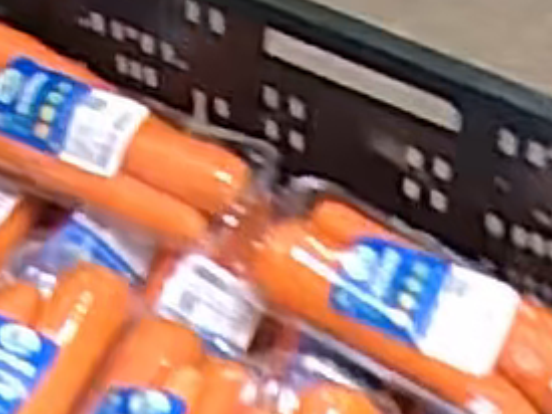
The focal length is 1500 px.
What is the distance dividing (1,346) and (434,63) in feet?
0.98

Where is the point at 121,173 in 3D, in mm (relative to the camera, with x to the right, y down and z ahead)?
(-99, -21, 959)

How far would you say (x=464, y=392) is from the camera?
86.7 centimetres

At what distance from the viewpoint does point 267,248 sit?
3.000 feet

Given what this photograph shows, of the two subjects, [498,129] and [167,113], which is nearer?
[498,129]

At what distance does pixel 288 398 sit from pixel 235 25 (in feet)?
0.74

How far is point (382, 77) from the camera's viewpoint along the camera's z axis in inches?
33.95

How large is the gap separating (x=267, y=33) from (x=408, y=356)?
207 mm

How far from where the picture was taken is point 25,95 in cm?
96.6

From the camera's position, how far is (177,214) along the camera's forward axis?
93.8cm

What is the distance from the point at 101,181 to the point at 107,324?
104 millimetres

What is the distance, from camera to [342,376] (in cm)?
89.2

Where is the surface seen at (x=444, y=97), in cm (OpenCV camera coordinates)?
(9.4, -6.1, 84.6)

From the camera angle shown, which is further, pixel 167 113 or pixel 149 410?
pixel 167 113

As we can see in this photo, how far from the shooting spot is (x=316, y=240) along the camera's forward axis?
904mm

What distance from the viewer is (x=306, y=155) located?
0.95 meters

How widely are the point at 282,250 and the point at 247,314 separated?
0.158 ft

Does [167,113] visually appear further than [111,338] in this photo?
Yes

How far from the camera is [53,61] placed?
3.226ft

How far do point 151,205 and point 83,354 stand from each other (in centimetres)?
11.2

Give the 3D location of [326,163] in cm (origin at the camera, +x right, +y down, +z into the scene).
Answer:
(3.2, -2.7, 95.1)
